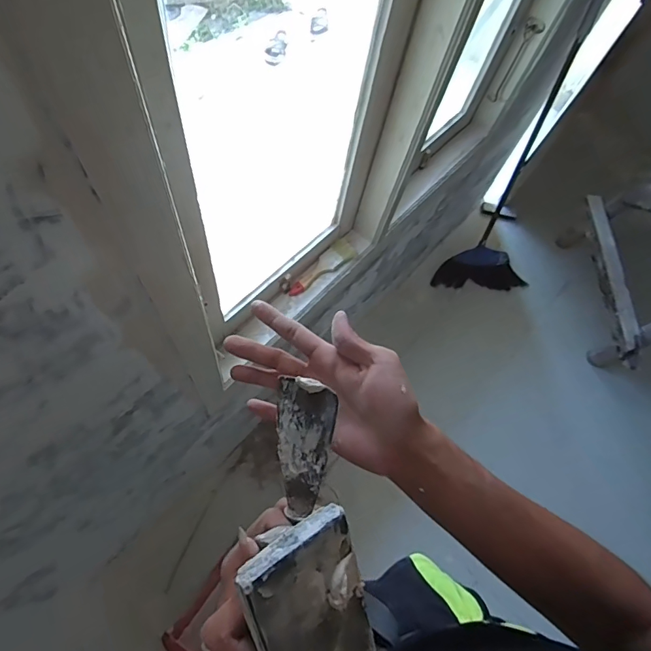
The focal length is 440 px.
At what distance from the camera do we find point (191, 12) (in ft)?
7.60

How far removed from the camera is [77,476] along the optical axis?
0.60 meters

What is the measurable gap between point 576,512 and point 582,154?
4.246 feet

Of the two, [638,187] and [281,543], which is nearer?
[281,543]

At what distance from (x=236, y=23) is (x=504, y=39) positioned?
6.130 feet

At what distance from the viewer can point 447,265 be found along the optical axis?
5.695ft

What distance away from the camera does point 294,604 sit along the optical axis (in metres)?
0.27

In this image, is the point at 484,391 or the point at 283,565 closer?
the point at 283,565

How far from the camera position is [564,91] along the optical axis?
2046 mm

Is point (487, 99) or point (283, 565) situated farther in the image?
point (487, 99)

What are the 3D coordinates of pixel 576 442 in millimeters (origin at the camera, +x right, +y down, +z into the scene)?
(915, 426, 1740)

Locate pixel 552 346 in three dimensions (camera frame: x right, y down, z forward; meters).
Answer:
(0.844, 0.073, 1.746)

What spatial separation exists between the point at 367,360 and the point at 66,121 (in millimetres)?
264

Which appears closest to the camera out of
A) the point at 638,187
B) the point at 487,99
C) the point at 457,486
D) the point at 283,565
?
the point at 283,565

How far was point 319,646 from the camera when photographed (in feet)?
0.92

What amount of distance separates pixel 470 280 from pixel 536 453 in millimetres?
694

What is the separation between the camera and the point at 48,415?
0.43m

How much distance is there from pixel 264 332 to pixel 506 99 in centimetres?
89.1

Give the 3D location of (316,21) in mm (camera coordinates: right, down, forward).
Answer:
(-58, -1666, 2336)

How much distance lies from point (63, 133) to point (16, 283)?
0.372ft

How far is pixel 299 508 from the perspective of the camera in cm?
31.8

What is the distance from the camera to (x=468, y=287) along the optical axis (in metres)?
1.77

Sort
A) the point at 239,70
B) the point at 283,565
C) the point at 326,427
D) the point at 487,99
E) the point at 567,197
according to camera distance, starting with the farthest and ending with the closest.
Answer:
the point at 239,70, the point at 567,197, the point at 487,99, the point at 326,427, the point at 283,565
